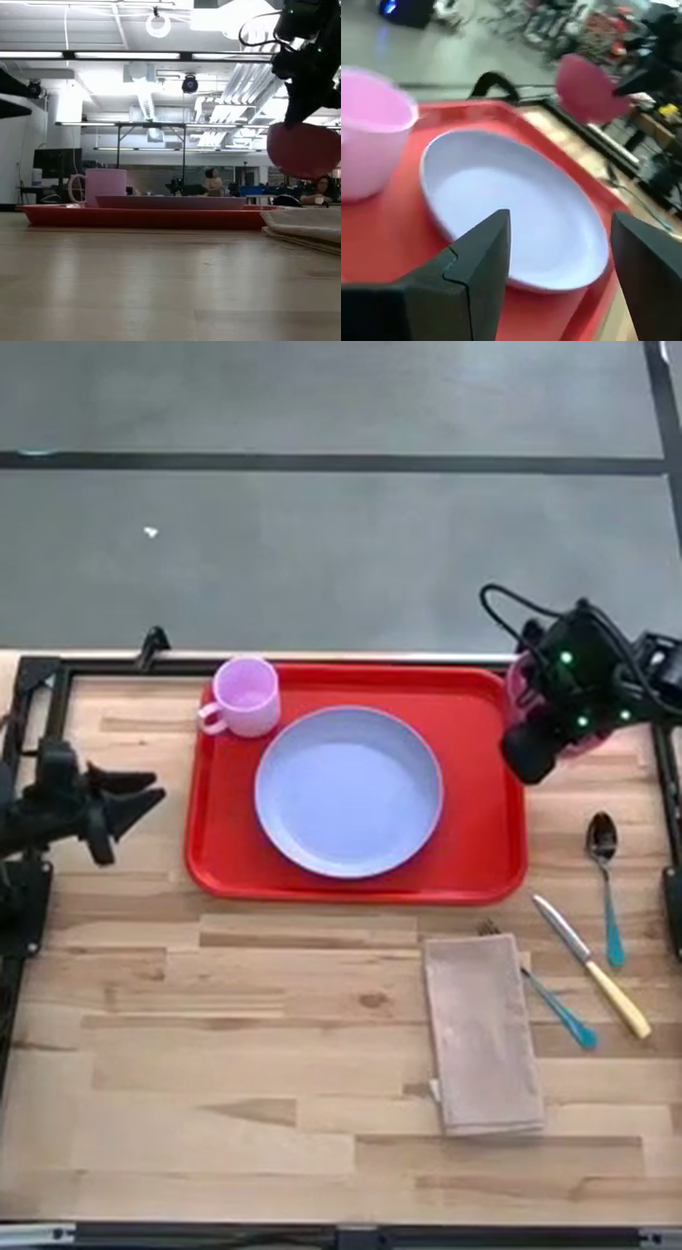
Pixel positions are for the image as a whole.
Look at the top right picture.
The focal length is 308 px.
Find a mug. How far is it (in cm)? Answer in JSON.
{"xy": [351, 132], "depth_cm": 22.8}
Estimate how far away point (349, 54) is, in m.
2.31
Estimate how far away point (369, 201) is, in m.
0.30
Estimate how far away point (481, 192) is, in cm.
39.6
